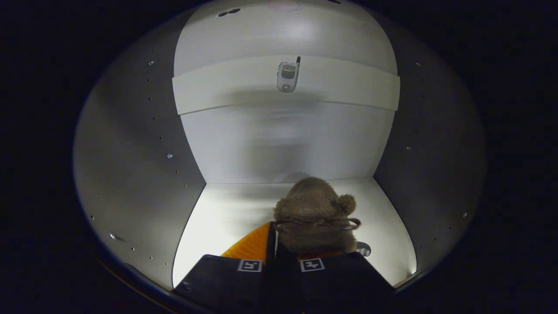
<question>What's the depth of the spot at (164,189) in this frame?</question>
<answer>13.6 cm.</answer>
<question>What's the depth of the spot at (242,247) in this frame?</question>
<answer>8.1 cm.</answer>
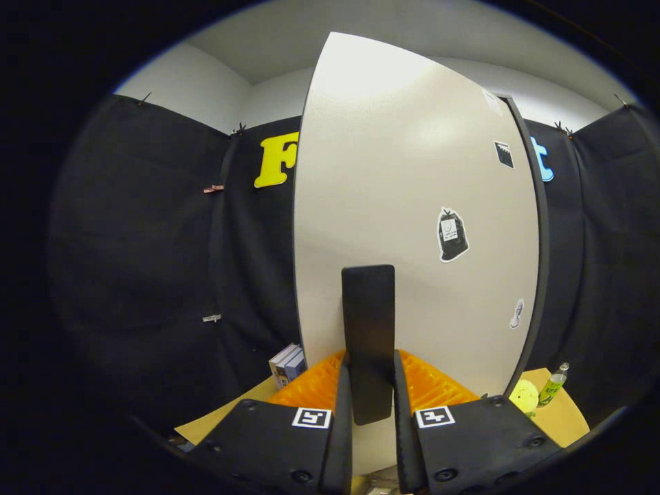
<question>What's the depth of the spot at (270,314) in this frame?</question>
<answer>94.1 cm.</answer>
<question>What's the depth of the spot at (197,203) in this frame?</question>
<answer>92.7 cm.</answer>
